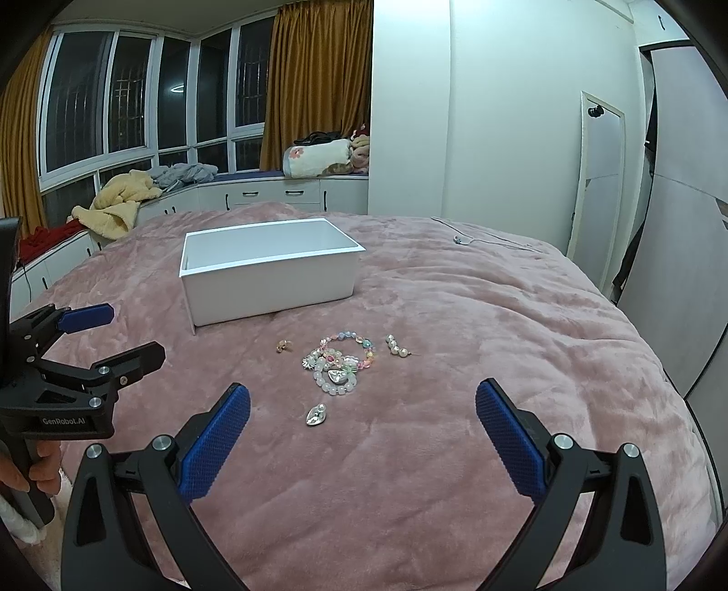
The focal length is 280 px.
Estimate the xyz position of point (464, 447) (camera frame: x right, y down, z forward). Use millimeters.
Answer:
(104, 151, 249)

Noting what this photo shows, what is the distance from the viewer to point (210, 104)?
6.709 ft

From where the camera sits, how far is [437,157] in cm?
123.8

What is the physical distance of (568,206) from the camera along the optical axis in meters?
1.240

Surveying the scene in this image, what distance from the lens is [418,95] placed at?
107.4 cm

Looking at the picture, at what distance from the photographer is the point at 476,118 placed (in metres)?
1.109

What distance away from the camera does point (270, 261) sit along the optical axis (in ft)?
1.239

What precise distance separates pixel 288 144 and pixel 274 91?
1.778 ft

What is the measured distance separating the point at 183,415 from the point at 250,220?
619 mm

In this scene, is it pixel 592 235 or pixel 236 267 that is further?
pixel 592 235

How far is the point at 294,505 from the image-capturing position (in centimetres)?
20.0

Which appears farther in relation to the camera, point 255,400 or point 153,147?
point 153,147

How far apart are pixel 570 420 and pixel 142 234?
132.9 centimetres

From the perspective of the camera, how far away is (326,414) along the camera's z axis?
29.5 centimetres

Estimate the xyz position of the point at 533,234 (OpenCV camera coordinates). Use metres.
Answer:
(0.982, -0.392, 1.370)

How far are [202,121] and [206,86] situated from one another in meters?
0.417

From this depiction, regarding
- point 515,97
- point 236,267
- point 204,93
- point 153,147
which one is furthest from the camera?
point 204,93
